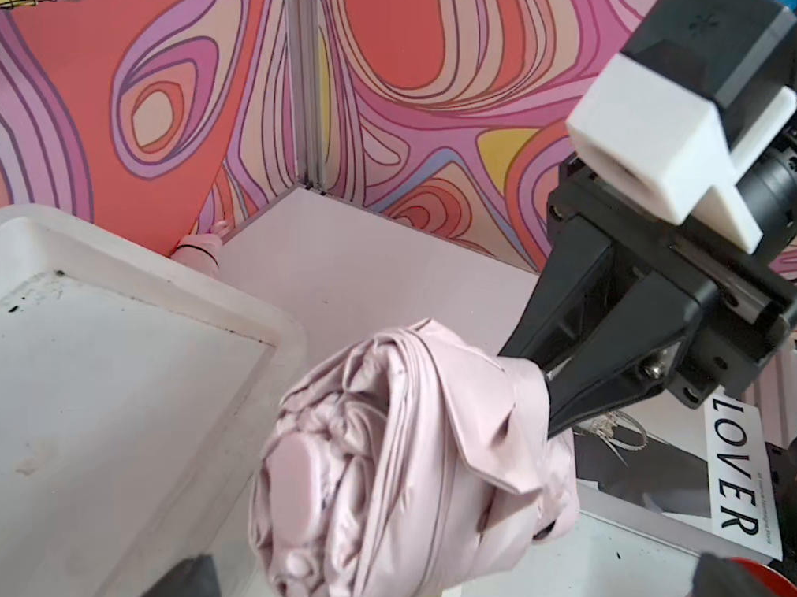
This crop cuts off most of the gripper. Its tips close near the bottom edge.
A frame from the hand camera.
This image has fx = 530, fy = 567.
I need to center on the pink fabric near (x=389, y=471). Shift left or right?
I'm going with left.
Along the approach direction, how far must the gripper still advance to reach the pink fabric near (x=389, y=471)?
3.5cm from the fingertips.
